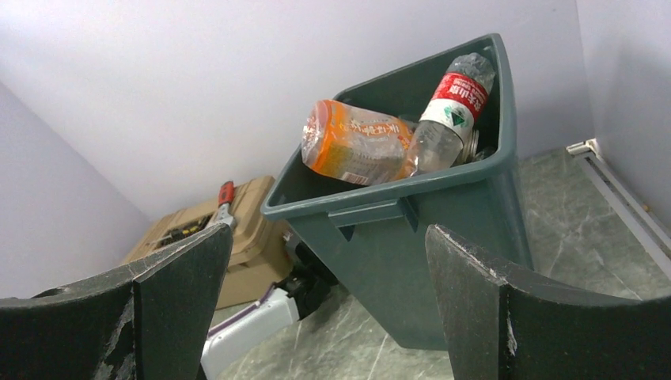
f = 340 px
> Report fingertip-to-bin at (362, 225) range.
204 mm in a straight line.
